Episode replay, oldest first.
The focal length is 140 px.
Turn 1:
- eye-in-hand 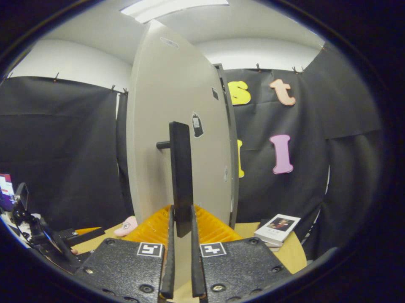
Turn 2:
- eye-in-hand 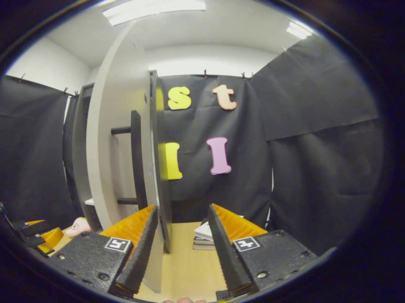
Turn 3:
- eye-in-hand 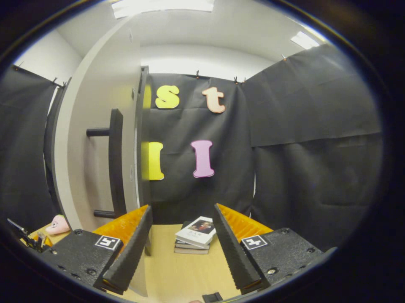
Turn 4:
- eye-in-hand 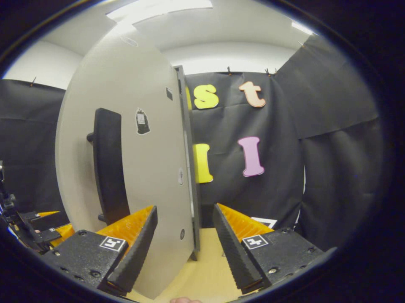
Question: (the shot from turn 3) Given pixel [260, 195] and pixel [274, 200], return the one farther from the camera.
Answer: Pixel [260, 195].

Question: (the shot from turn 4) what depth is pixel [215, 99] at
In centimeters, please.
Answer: I'd say 96.0 centimetres.

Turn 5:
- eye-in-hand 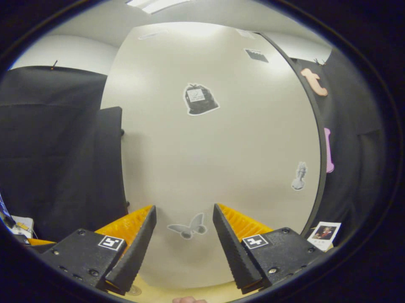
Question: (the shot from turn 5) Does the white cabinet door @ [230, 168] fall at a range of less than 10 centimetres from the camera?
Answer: No.

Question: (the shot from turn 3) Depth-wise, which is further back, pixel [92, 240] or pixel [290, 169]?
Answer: Pixel [290, 169] is farther.

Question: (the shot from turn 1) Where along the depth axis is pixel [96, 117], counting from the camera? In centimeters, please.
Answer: It's roughly 58.2 centimetres from the lens.

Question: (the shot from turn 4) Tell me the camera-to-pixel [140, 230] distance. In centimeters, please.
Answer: The camera is 8.5 centimetres from pixel [140, 230].

